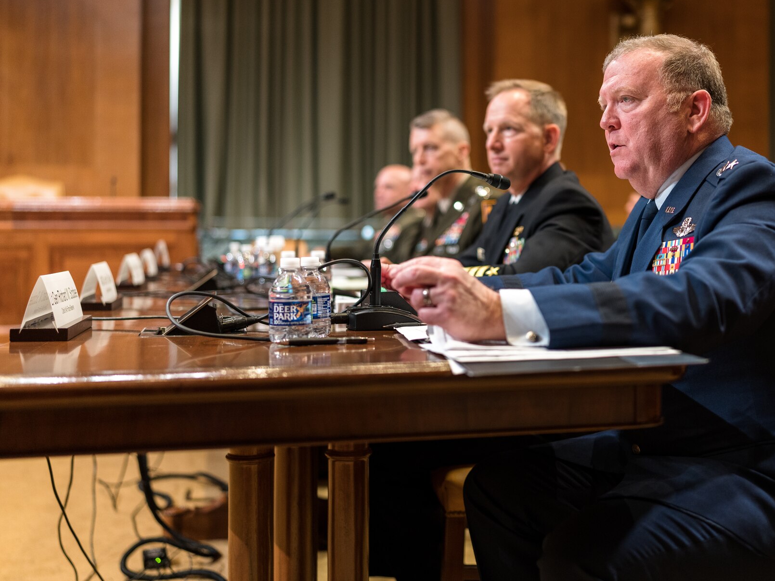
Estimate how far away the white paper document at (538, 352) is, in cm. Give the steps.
Edges: (400, 329), (671, 354)
Actual size ~ 34.4 cm
Apparent size = sqrt((671 - 400)**2 + (354 - 329)**2) = 272 px
Focal length ~ 830 px
Distance from the camera = focal length * actual size / apparent size = 830 * 34.4 / 272 = 105.0 cm
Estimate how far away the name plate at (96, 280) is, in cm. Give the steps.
Edges: (103, 261), (103, 303)
Actual size ~ 9.9 cm
Apparent size = 303 - 261 = 42 px
Distance from the camera = focal length * actual size / apparent size = 830 * 9.9 / 42 = 195.6 cm
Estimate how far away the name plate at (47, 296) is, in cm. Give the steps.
Edges: (24, 313), (82, 313)
Actual size ~ 9.5 cm
Apparent size = 82 - 24 = 58 px
Distance from the camera = focal length * actual size / apparent size = 830 * 9.5 / 58 = 135.9 cm
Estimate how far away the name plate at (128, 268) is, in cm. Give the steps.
Edges: (133, 252), (133, 285)
Actual size ~ 10.4 cm
Apparent size = 285 - 252 = 33 px
Distance from the camera = focal length * actual size / apparent size = 830 * 10.4 / 33 = 261.6 cm
